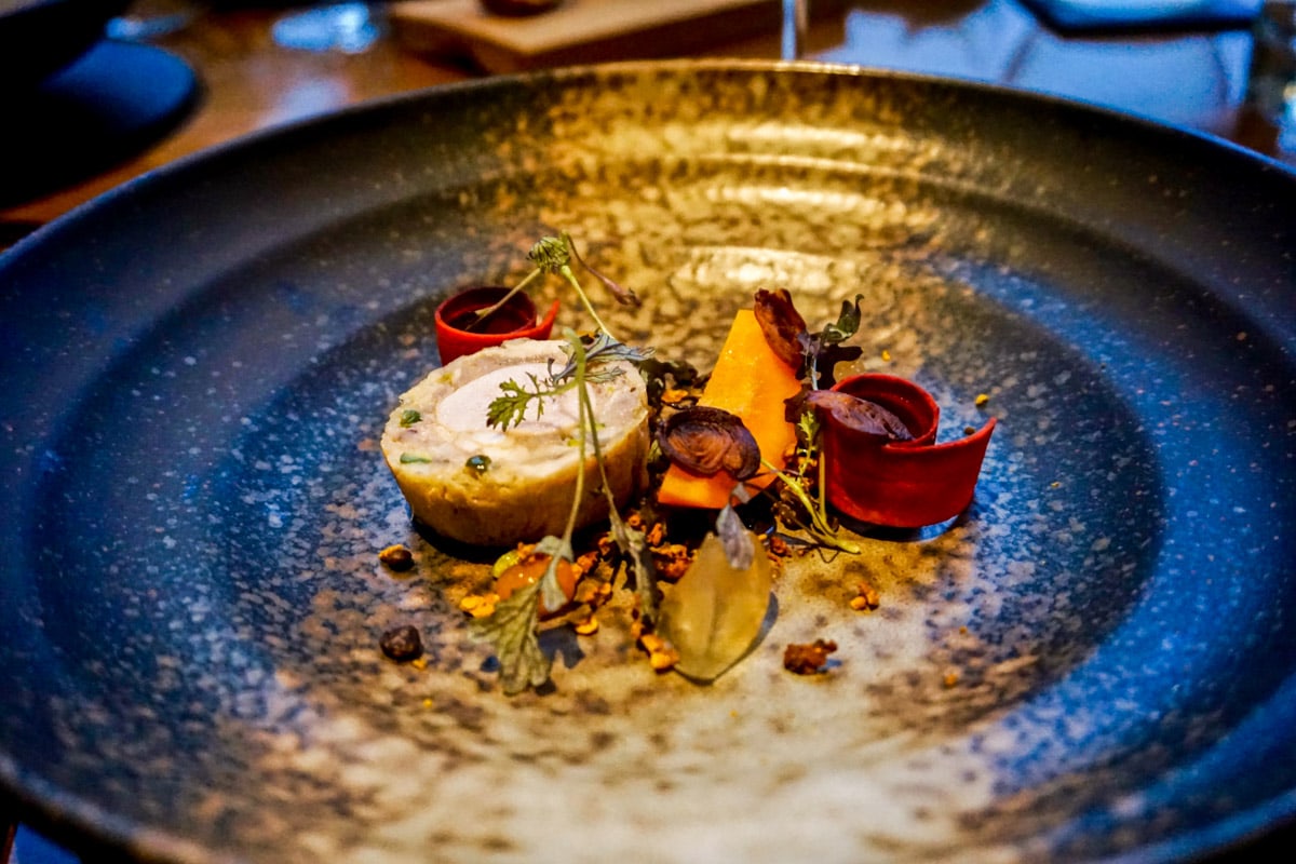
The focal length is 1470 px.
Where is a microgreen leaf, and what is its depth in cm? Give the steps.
Location: (516, 638)
Edges: (511, 595), (521, 690)
Apparent size = sqrt((521 - 511)^2 + (690 - 595)^2) = 96 px
Real size ≈ 1.6 cm
Depth = focal length * real size / apparent size = 1470 * 1.6 / 96 = 24.5 cm
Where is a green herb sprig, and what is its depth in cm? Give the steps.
Location: (631, 541)
Edges: (532, 684), (601, 335)
Apparent size = sqrt((601 - 532)^2 + (684 - 335)^2) = 356 px
Real size ≈ 5.9 cm
Depth = focal length * real size / apparent size = 1470 * 5.9 / 356 = 24.4 cm
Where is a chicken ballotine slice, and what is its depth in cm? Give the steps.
Location: (517, 456)
Edges: (388, 459), (647, 433)
Apparent size = sqrt((647 - 388)^2 + (459 - 433)^2) = 260 px
Real size ≈ 4.9 cm
Depth = focal length * real size / apparent size = 1470 * 4.9 / 260 = 27.7 cm
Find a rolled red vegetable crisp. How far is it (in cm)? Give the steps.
Location: (900, 462)
Edges: (823, 423), (972, 493)
Apparent size = sqrt((972 - 823)^2 + (493 - 423)^2) = 165 px
Real size ≈ 3.0 cm
Depth = focal length * real size / apparent size = 1470 * 3.0 / 165 = 26.7 cm
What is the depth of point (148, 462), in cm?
28.0
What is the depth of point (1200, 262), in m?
0.302
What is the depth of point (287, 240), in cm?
33.8
